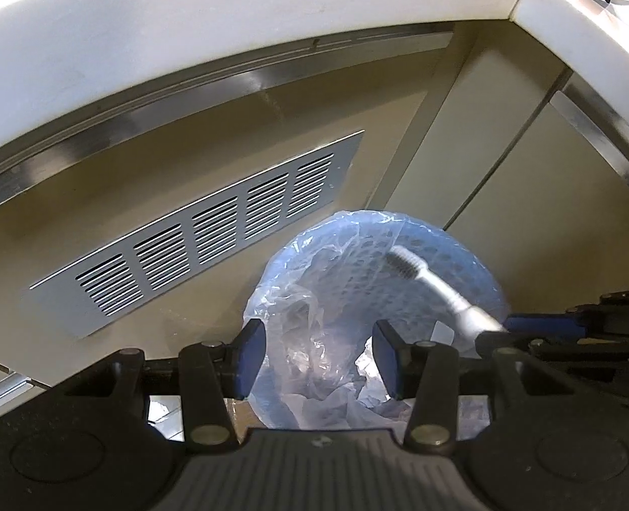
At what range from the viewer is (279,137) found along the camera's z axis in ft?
0.634

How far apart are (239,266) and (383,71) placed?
0.592 feet

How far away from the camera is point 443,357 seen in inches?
3.83

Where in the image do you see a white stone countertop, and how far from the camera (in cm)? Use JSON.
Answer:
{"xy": [230, 3], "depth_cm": 8.5}

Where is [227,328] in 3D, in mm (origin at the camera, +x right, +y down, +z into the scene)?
(-91, 77, 383)

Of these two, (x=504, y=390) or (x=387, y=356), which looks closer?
(x=504, y=390)

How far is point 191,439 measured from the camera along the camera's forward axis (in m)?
0.061

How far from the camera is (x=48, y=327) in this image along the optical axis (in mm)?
181

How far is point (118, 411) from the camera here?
6.3 cm

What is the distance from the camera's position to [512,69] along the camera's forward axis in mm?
227

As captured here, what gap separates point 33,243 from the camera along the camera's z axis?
0.131 m

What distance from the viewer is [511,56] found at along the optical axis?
22.2 cm

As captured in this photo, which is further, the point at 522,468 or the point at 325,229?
the point at 325,229

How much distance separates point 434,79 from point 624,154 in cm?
15.2

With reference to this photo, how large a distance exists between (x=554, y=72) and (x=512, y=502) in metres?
0.270

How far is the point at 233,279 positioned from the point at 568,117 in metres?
0.290

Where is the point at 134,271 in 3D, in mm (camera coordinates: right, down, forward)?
(-105, 10, 203)

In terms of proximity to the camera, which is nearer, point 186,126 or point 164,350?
point 186,126
